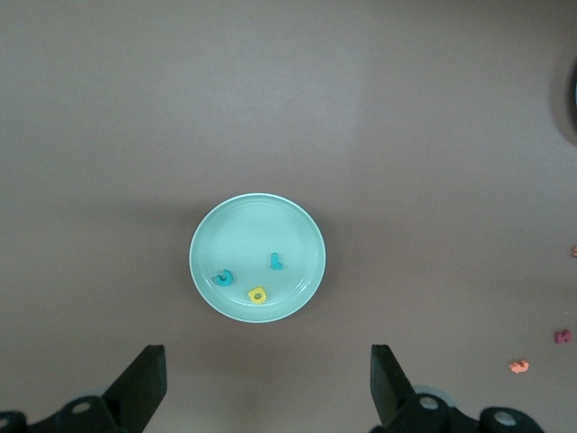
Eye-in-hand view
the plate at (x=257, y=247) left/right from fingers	1.6 inches to the left
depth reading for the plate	20.9 inches
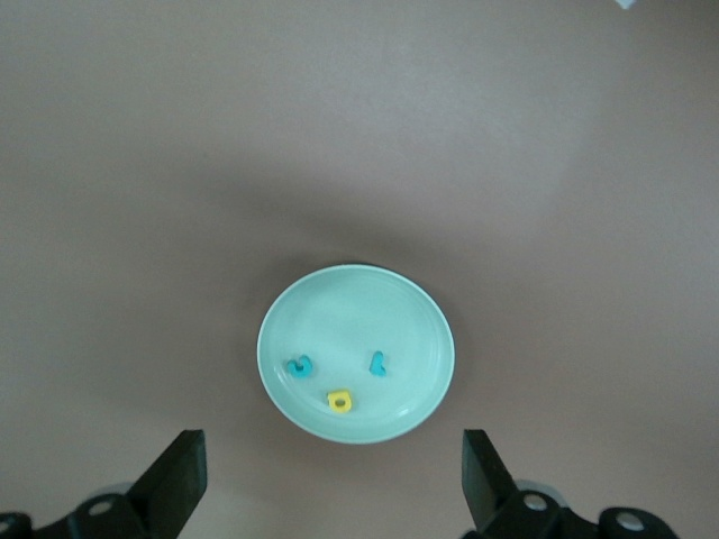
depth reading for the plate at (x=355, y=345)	18.0 inches
